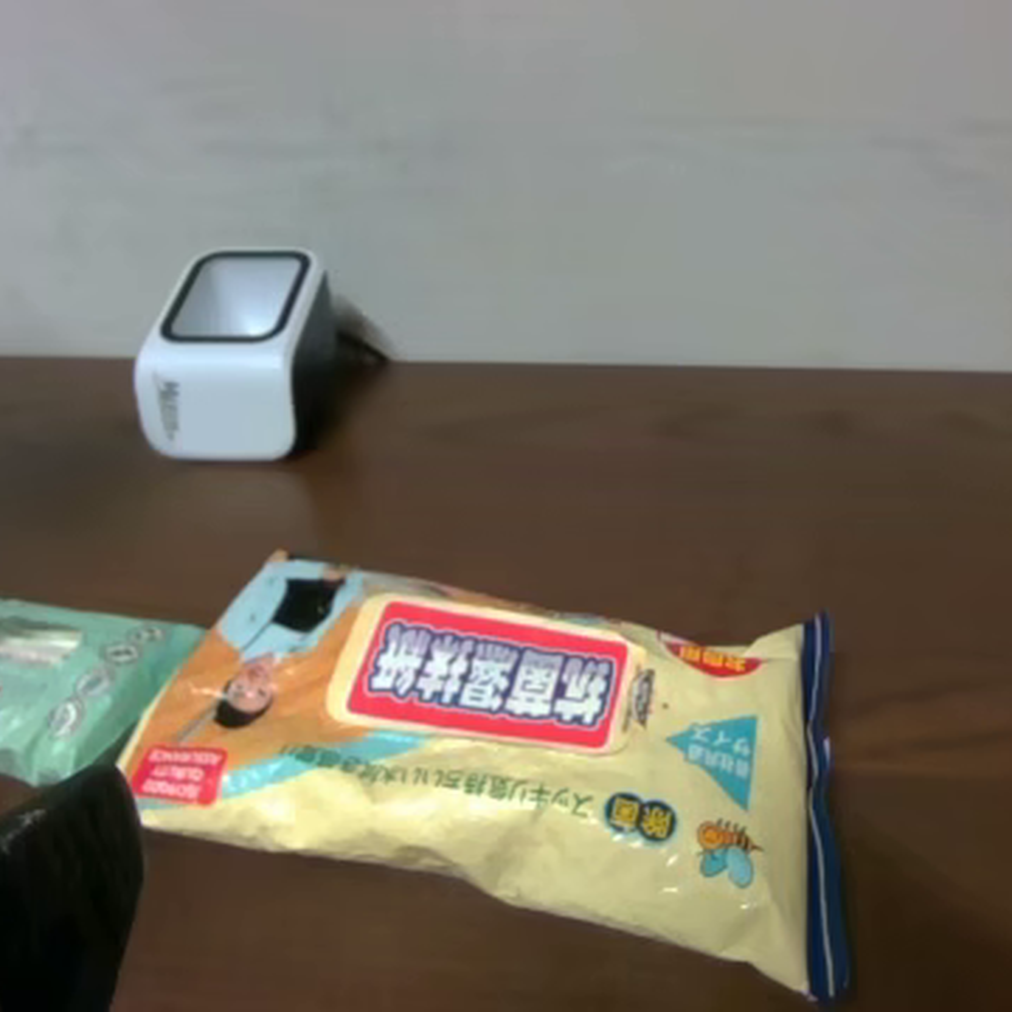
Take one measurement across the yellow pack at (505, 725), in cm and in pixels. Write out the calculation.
Physical size ≈ 20.0 cm
Edges: (197, 647), (826, 808)
Apparent size = √((826 - 197)² + (808 - 647)²) = 649 px
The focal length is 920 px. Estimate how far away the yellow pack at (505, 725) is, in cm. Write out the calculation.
Depth = focal length × physical size / apparent size = 920 × 20.0 / 649 = 28.4 cm
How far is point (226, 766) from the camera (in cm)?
26.2
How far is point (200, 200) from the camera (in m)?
0.57
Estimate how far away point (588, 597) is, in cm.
38.9
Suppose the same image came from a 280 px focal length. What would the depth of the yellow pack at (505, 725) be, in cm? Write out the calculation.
Depth = focal length × physical size / apparent size = 280 × 20.0 / 649 = 8.6 cm
